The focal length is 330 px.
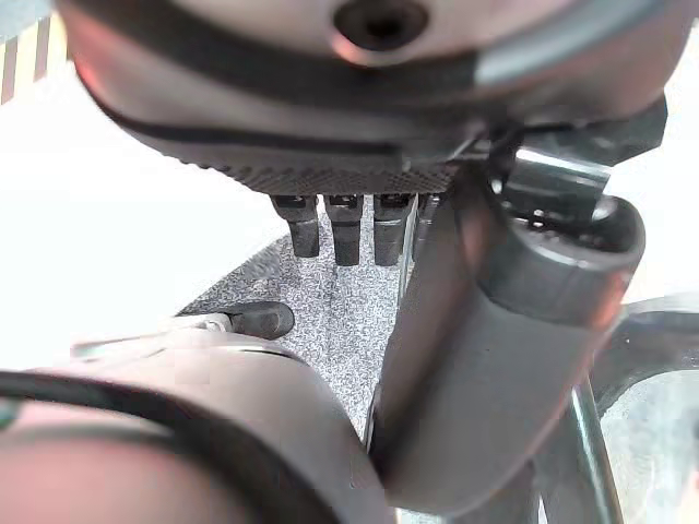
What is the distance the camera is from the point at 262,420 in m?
0.08

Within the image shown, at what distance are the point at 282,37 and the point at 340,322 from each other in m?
0.60

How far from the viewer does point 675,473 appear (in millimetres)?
503

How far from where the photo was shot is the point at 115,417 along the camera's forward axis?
0.232ft

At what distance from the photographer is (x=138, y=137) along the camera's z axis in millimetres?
61

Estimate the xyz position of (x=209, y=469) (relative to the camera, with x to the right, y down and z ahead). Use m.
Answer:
(-0.033, 0.040, 0.068)

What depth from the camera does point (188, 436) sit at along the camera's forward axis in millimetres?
71

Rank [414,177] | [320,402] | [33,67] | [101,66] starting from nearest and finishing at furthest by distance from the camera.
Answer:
[101,66] → [414,177] → [320,402] → [33,67]

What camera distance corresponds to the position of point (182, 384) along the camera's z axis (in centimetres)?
8.0

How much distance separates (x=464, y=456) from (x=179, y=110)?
9.2 centimetres

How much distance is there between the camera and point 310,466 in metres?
0.08

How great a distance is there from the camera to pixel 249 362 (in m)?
0.10

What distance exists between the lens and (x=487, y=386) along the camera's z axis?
0.07 m

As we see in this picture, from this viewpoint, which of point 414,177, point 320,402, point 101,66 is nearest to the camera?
point 101,66

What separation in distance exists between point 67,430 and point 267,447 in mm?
39

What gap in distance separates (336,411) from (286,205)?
0.241 feet

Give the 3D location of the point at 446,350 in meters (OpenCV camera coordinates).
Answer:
(0.016, 0.015, 0.066)

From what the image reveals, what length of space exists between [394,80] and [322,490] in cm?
8.4

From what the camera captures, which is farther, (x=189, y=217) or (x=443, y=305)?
(x=189, y=217)

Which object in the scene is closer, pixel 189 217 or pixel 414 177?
pixel 414 177

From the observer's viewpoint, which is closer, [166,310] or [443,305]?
[443,305]

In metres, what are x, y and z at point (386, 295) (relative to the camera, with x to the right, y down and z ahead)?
(0.037, 0.038, 0.662)
